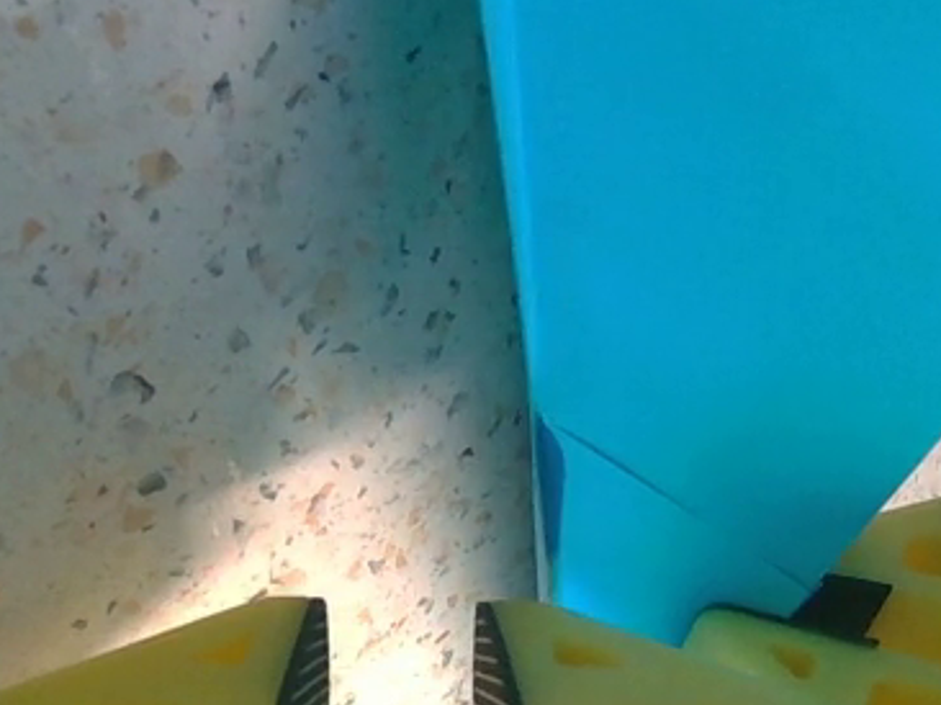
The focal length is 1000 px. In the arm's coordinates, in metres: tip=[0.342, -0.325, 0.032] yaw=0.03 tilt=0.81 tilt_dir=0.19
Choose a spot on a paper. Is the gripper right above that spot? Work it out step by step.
Paper: at (800, 73)
Spot straight below the gripper: (266, 552)
Error right in the image: about 0.040 m
Error up in the image: about 0.049 m
Image right, in the arm's axes = (cos(yaw), sin(yaw)) = (cos(0.03), sin(0.03)) = (1.000, 0.030)
Image up, in the arm's axes = (-sin(yaw), cos(yaw)) = (-0.030, 1.000)
Move = error right * image right + error up * image up = 0.040 * (1.000, 0.030) + 0.049 * (-0.030, 1.000) = (0.039, 0.050) m
Goal = tip + move = (0.342, -0.325) + (0.039, 0.050) = (0.381, -0.275) m
Length of the move = sqrt(0.039^2 + 0.050^2) = 0.063 m
Lined up (within 0.02 m)? 0.063 >= 0.02, so no
